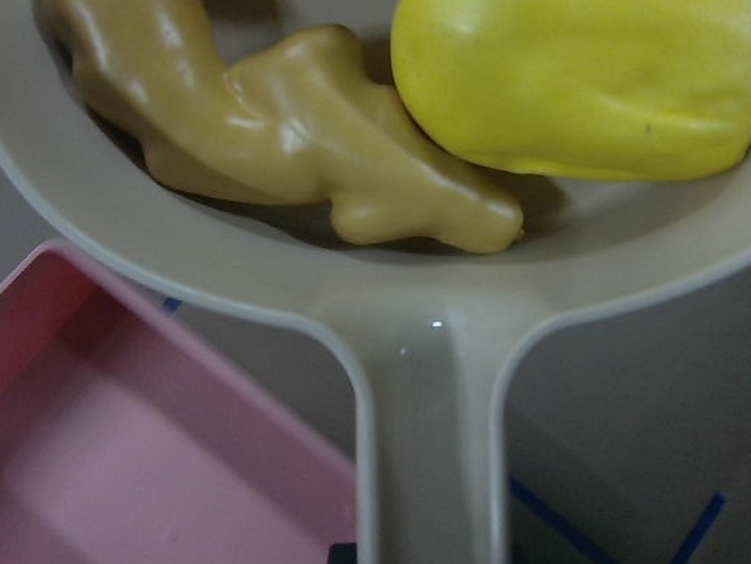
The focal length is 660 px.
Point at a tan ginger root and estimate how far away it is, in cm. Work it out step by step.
Position in the image: (286, 127)
Opposite edges: (50, 21), (521, 218)
Apparent span = sqrt((521 - 50)^2 + (218 - 21)^2) = 511 px
Actual span ≈ 12.8 cm
Distance = focal length * actual span / apparent span = 660 * 12.8 / 511 = 16.5 cm
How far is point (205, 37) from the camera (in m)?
0.17
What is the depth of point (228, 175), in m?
0.17
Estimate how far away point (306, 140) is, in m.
0.16
